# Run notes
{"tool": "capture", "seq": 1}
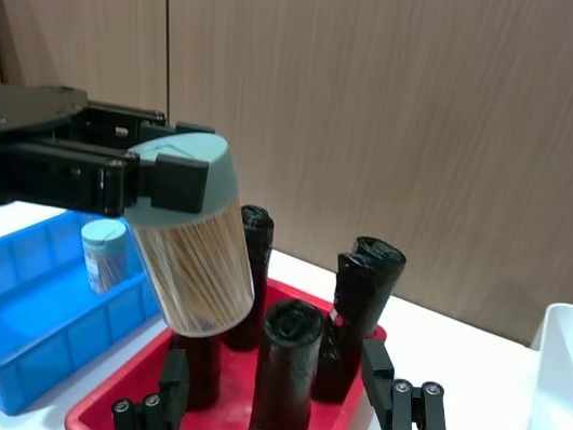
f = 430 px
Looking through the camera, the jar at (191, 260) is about 17.3 cm away.
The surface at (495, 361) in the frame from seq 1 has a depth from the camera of 50.6 cm.
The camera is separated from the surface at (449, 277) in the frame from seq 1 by 55.2 cm.
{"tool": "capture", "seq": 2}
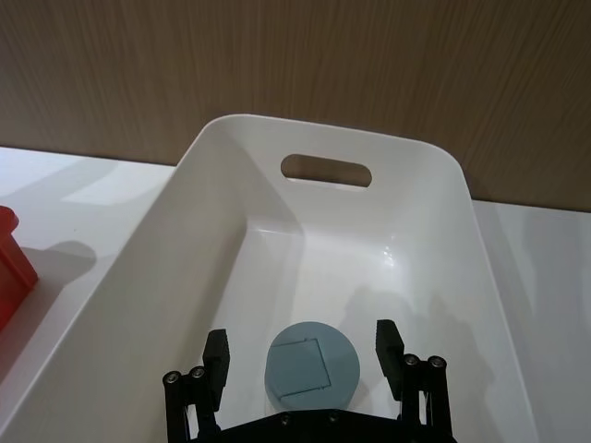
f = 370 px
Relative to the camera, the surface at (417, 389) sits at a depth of 13.3 cm.
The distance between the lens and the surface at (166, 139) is 40.9 cm.
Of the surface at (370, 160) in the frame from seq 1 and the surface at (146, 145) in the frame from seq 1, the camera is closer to the surface at (146, 145) in the frame from seq 1.
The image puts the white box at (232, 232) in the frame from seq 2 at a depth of 34.4 cm.
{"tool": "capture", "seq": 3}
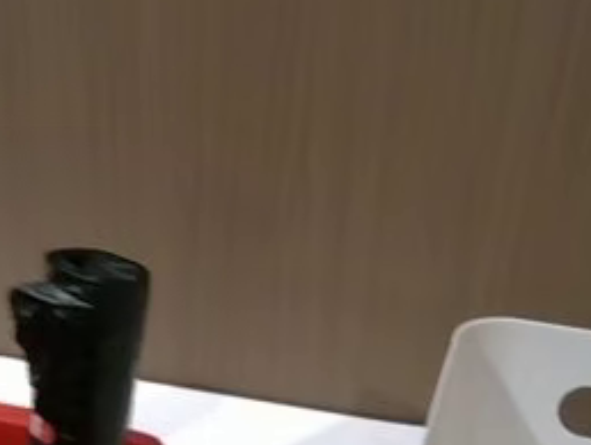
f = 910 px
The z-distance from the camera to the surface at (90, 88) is 54.5 cm.
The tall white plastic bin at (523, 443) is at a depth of 47.3 cm.
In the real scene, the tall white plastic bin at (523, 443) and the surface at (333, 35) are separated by 24.2 cm, point to point.
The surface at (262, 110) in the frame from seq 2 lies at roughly 37.3 cm from the camera.
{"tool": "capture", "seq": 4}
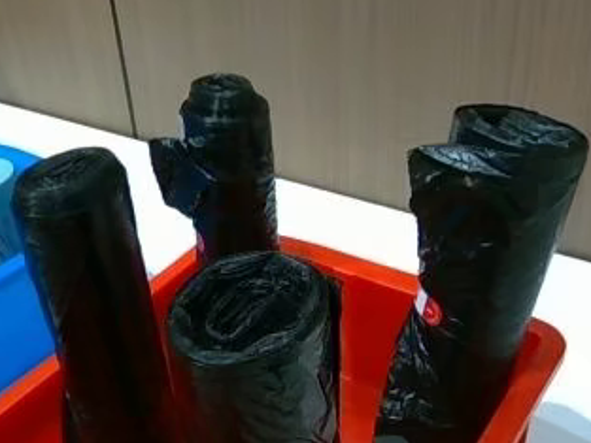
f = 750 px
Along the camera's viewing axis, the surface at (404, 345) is 31.0 cm out.
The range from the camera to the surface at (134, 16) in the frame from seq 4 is 60.1 cm.
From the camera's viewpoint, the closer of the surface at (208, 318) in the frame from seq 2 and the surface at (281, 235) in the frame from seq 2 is the surface at (208, 318) in the frame from seq 2.
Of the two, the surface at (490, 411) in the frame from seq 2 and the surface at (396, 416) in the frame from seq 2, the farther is the surface at (396, 416) in the frame from seq 2.
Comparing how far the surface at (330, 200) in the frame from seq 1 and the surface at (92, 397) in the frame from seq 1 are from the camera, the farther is the surface at (330, 200) in the frame from seq 1.
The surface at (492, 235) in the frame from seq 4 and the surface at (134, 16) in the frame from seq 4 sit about 42.7 cm from each other.
